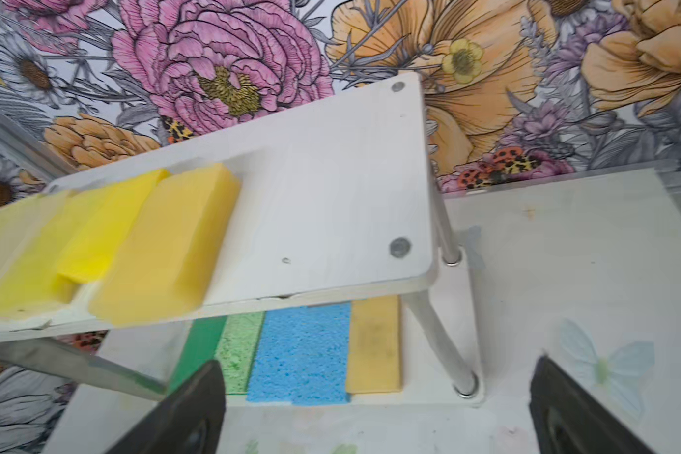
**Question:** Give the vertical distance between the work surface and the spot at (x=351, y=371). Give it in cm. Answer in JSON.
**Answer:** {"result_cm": 8.4}

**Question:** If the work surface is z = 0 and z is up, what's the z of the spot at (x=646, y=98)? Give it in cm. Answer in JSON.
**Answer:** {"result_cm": 11.3}

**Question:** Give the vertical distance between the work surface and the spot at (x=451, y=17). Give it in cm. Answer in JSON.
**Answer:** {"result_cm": 30.7}

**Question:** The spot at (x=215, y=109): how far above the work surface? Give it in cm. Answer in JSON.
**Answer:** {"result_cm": 27.4}

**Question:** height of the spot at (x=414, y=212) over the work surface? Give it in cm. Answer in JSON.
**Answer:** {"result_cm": 35.0}

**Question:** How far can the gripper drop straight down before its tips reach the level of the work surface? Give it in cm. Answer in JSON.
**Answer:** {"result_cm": 41.2}

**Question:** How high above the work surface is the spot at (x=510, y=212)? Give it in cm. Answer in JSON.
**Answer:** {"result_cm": 0.0}

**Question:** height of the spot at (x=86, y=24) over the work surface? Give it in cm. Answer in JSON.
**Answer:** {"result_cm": 44.9}

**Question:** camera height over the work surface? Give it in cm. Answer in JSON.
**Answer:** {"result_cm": 51.0}

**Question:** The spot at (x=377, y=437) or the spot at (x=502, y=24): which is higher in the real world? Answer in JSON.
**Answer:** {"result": "spot at (x=502, y=24)"}

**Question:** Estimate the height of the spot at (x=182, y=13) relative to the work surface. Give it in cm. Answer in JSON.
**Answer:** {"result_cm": 41.8}

